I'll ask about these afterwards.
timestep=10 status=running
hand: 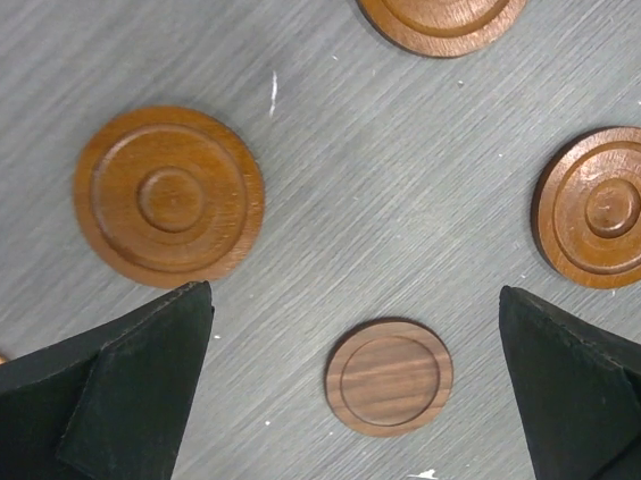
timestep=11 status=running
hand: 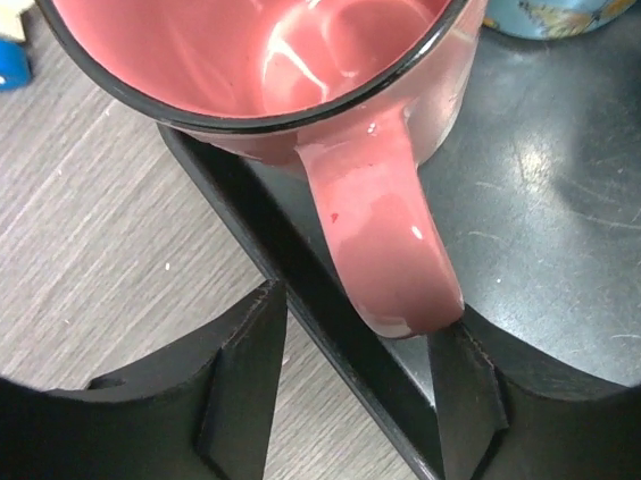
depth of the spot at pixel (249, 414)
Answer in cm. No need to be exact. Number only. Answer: 10
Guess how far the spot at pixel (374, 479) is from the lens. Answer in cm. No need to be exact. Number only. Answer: 20
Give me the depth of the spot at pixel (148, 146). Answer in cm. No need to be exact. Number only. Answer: 21
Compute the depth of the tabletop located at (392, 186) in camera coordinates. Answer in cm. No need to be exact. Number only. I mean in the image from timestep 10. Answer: 31
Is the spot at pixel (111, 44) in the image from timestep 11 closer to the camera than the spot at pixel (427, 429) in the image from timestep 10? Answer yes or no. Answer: Yes.
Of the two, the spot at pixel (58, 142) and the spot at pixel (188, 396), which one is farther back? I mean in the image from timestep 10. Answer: spot at pixel (58, 142)
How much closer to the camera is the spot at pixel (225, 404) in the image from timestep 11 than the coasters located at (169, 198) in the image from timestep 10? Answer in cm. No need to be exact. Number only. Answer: 21
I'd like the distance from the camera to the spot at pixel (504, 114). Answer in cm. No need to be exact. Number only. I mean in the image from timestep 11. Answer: 18
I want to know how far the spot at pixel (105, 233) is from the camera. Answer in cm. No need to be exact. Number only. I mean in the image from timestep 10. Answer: 30
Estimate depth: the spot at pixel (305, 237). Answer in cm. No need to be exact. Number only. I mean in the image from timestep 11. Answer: 20
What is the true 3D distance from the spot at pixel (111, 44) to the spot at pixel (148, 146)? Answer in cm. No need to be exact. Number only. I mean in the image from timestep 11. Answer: 12
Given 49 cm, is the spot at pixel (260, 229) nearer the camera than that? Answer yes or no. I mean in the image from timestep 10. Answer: Yes.
